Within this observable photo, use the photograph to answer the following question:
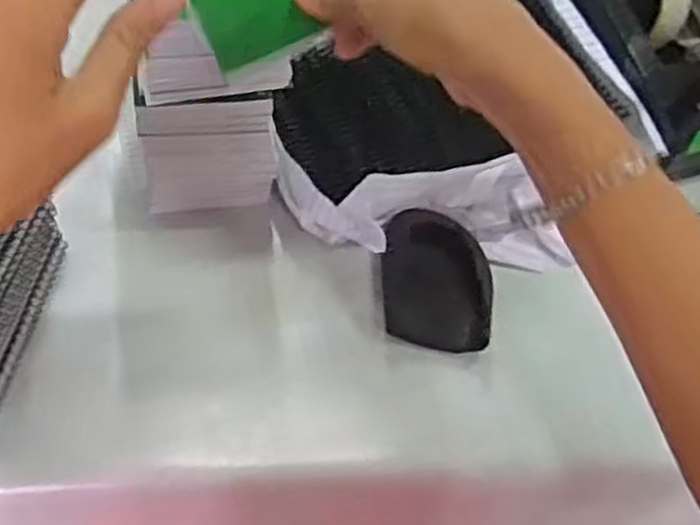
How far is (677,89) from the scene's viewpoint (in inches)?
21.85

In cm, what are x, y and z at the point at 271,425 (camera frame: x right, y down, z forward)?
(-4.6, 9.0, 44.9)

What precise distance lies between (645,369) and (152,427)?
0.246 metres

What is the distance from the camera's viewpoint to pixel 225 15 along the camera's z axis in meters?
0.381

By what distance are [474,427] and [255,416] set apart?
0.121 m

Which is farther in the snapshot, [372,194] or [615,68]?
[615,68]

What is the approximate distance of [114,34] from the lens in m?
0.255

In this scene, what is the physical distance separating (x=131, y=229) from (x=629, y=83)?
0.356 m

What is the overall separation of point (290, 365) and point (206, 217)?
122 millimetres

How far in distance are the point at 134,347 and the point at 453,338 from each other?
7.31 inches

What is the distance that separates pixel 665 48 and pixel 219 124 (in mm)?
328

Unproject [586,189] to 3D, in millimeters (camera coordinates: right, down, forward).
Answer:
(87, -29, 315)

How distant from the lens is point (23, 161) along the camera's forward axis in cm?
23.7

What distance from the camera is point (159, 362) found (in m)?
0.451

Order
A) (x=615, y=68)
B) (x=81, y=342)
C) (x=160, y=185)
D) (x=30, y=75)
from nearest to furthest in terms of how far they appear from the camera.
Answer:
(x=30, y=75)
(x=81, y=342)
(x=160, y=185)
(x=615, y=68)

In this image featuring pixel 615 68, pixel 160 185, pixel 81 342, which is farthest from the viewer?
pixel 615 68

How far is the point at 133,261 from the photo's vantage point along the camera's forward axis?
0.487 m

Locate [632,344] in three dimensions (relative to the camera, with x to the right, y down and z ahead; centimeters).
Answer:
(10.9, 3.1, 34.2)

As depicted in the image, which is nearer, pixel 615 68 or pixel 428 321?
pixel 428 321

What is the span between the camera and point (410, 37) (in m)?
0.321

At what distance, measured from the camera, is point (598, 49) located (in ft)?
1.882

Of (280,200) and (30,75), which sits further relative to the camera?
(280,200)

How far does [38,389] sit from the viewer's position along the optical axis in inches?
16.63
